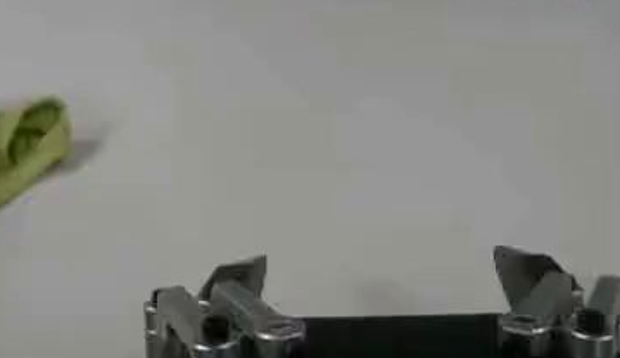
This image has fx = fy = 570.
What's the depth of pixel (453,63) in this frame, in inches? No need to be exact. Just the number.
19
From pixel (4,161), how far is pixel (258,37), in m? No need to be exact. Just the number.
0.24
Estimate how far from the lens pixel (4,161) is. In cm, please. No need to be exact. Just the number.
38
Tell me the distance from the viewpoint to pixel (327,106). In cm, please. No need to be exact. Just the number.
42
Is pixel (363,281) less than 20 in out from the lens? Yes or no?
Yes
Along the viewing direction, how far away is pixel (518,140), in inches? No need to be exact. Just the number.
15
